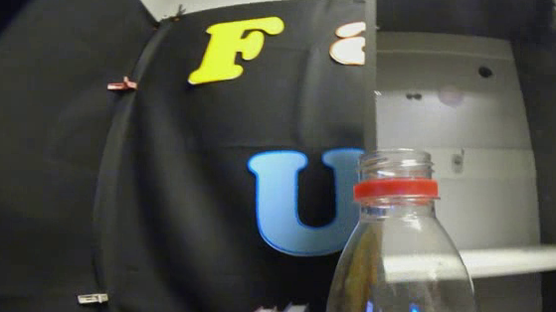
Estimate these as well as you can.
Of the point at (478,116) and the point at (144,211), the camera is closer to the point at (478,116).
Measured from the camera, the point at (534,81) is 20.0 inches away.
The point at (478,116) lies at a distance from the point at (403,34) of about 12.1 inches.
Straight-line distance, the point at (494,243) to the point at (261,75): 32.4 inches.
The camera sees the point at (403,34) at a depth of 27.8 inches.
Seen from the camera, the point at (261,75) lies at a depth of 37.9 inches.
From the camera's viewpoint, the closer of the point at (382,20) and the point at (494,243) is the point at (494,243).
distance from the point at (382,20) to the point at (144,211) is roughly 33.4 inches
